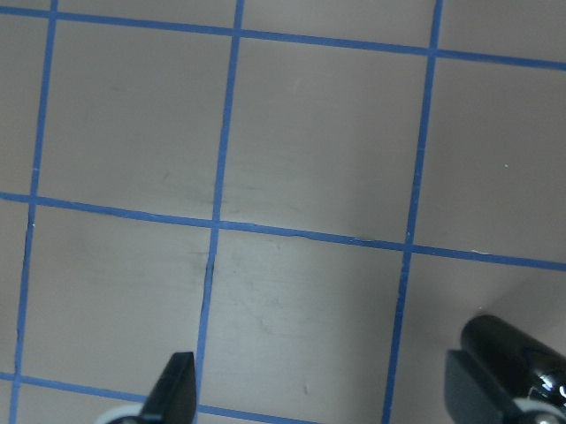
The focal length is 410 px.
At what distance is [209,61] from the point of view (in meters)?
0.509

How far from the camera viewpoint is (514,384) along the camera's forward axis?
0.364 m

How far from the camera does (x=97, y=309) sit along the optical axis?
0.526m

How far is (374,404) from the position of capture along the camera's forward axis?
0.508 meters

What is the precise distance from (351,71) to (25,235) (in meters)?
0.466

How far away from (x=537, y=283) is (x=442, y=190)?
0.160 metres

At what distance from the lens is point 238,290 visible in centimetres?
51.4

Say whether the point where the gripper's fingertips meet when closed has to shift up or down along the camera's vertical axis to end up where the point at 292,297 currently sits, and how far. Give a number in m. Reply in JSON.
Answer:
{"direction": "down", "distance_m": 0.049}

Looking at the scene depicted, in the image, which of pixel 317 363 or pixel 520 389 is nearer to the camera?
pixel 520 389

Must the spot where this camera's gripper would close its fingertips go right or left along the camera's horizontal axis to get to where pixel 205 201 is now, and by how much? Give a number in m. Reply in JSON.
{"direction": "left", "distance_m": 0.114}

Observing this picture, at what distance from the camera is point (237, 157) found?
1.674 ft

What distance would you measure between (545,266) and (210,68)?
0.474 metres

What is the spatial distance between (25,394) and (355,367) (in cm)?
43.3

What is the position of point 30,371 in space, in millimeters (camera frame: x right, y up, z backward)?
(-337, -211, -534)

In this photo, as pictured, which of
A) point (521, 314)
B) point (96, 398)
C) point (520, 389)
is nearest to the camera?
point (520, 389)

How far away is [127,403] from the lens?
52.7cm

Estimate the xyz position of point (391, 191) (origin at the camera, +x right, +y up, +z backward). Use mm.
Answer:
(128, 24, -500)

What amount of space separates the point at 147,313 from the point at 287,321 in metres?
0.180

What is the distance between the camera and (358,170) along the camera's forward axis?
1.645 feet

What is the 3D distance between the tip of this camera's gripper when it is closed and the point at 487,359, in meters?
0.336

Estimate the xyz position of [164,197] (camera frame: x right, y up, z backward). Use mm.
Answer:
(-155, 18, -517)

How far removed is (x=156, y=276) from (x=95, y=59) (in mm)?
286

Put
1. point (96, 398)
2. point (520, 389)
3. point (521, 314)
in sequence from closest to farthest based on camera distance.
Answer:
point (520, 389)
point (521, 314)
point (96, 398)

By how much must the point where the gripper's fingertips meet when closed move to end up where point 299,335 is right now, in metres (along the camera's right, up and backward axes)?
(0.004, -0.097, -0.351)

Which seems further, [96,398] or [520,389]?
[96,398]

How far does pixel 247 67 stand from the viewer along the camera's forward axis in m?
0.506
